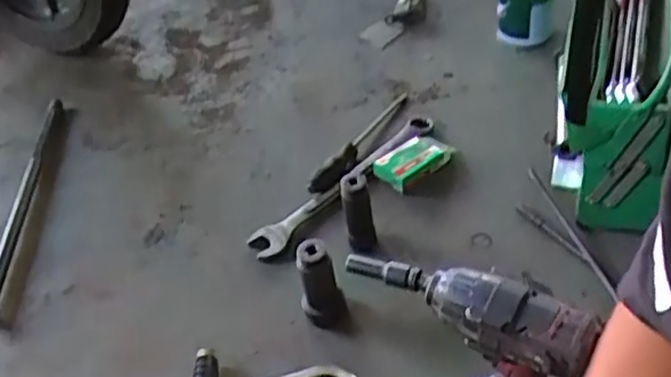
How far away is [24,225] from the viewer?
1.034m

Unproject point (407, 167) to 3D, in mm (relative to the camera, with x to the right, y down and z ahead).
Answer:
(117, -34, 1130)

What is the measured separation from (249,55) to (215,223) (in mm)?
416

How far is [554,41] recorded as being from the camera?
1.338 meters

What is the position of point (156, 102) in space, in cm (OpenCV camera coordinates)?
(-33.8, -16.3, 132.1)

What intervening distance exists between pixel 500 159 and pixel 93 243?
2.233 feet

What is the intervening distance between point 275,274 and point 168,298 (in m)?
0.159

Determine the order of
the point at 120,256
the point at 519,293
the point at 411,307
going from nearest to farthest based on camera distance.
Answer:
the point at 519,293, the point at 411,307, the point at 120,256

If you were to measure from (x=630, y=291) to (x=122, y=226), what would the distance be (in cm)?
85.1

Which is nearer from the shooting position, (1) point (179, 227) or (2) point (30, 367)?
(2) point (30, 367)

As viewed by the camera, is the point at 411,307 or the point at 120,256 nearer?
the point at 411,307

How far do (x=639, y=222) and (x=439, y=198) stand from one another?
0.304 m

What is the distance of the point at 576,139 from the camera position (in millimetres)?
924

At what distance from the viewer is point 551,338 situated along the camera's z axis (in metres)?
0.598

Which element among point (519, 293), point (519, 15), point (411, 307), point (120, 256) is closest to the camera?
point (519, 293)

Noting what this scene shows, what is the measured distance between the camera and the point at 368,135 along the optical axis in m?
1.208

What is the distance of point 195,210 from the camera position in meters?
1.111

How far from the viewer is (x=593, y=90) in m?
0.904

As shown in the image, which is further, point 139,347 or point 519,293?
point 139,347

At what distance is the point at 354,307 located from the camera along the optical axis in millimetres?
958

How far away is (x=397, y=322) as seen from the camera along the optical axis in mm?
939

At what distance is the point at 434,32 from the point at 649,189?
2.146ft

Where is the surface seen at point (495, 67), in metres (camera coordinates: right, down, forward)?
(0.317, -0.238, 1.379)
